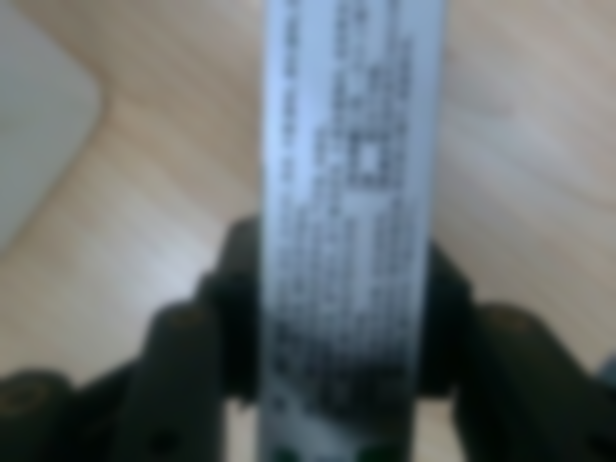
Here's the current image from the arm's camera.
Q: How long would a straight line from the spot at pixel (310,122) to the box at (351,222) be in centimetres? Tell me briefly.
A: ~2 centimeters
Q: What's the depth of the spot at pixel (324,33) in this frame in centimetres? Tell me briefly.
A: Depth: 6 centimeters.
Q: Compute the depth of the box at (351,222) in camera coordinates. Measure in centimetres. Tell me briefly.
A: Close to 7 centimeters.
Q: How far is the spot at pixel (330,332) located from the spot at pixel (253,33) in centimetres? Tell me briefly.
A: About 14 centimeters.
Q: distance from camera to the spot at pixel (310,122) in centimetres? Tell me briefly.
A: Depth: 7 centimeters.
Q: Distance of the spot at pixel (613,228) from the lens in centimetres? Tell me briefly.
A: 19 centimeters.
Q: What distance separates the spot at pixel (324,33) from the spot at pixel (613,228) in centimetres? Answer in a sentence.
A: It comes to 18 centimeters.
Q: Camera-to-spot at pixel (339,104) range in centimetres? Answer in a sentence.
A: The depth is 7 centimeters.
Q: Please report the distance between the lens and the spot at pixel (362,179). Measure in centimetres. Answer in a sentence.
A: The spot at pixel (362,179) sits about 7 centimeters away.
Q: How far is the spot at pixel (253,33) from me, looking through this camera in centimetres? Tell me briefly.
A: 17 centimeters.
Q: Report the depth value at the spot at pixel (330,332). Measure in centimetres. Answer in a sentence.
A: That's 7 centimeters.
